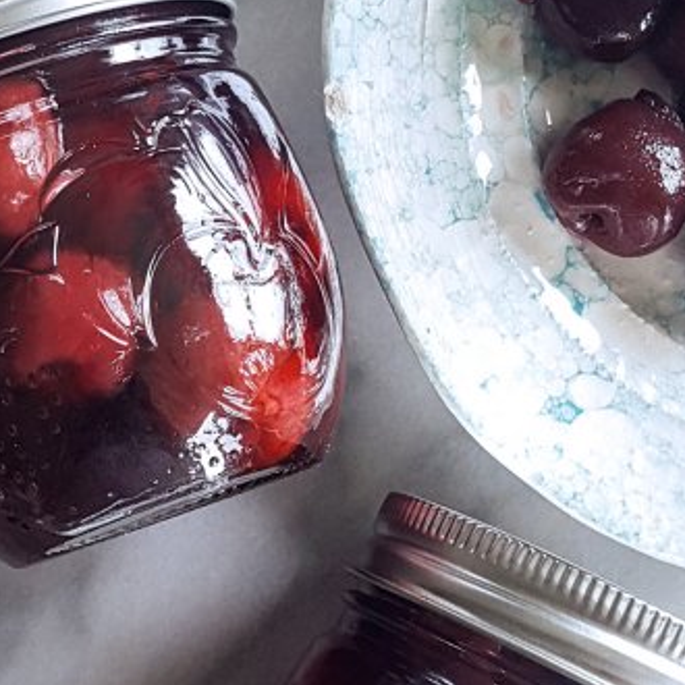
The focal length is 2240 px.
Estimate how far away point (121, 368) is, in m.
0.33
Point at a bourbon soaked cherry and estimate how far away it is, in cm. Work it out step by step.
Position in the image: (623, 177)
Edge pixels: (594, 241), (659, 98)
Span in pixels = sqrt((659 - 594)^2 + (241 - 98)^2) = 157 px
Real span: about 2.7 cm
Distance = focal length * real span / span in pixels = 2240 * 2.7 / 157 = 38.5 cm
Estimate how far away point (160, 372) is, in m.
0.34
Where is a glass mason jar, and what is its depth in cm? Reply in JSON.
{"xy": [69, 229], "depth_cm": 33.0}
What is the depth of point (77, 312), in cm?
33.0
